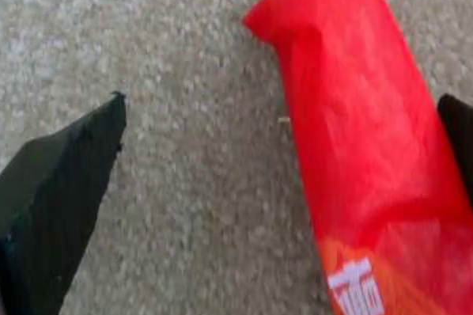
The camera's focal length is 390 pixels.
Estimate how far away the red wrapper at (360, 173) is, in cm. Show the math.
Physical size ≈ 4.0 cm
Edge pixels: (305, 189), (451, 148)
Size in the image = √((451 − 305)² + (189 − 148)²) = 152 px
Distance = focal length × physical size / size in the image = 390 × 4.0 / 152 = 10.3 cm
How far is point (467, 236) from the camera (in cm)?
9.8
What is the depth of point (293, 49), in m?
0.111
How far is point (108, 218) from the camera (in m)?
0.127
